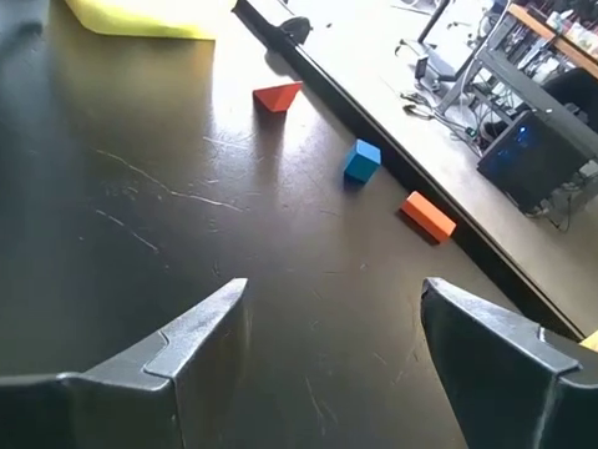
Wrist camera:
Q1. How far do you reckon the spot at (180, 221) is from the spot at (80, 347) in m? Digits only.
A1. 0.117

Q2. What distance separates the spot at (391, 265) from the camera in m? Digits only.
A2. 0.388

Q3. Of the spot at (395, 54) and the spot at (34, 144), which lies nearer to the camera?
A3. spot at (34, 144)

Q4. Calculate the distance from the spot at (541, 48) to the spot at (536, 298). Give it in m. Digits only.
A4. 2.625

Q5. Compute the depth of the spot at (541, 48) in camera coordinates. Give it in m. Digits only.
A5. 2.449

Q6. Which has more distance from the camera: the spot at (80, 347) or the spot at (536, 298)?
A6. spot at (536, 298)

